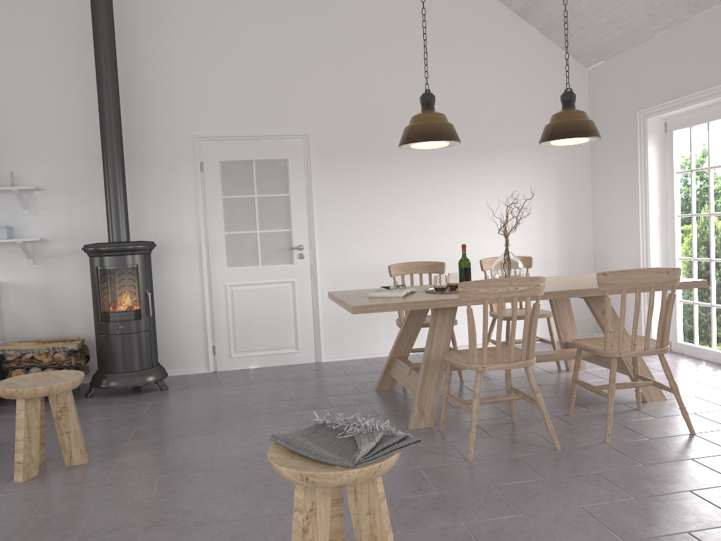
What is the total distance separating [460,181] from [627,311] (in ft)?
6.32

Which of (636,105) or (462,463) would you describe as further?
(636,105)

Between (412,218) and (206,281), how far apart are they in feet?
6.42

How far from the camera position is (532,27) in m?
5.94

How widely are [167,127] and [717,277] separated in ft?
15.2

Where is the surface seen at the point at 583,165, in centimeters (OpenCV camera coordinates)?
(218, -102, 611)

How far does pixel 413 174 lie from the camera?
19.0ft

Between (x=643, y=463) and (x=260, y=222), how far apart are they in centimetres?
369

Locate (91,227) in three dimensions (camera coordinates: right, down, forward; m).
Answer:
(-2.27, -0.37, 5.29)

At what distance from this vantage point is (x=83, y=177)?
5254 mm

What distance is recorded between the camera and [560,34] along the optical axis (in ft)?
19.0

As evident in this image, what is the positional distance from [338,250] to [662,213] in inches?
112

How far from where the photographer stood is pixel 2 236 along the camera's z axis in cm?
498

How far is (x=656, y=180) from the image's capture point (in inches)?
211

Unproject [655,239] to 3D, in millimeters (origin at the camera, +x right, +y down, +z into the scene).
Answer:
(2543, -270, 5376)

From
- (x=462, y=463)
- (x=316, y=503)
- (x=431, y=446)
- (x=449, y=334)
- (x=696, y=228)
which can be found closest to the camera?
(x=316, y=503)

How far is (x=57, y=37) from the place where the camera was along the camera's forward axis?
16.9 feet

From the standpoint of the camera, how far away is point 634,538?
7.46 feet

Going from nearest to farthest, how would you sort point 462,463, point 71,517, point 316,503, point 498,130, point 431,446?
point 316,503, point 71,517, point 462,463, point 431,446, point 498,130

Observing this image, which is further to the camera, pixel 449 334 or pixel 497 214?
pixel 497 214

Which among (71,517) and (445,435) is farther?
(445,435)

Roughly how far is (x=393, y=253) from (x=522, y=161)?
1.54 meters

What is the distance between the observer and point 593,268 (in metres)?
6.18
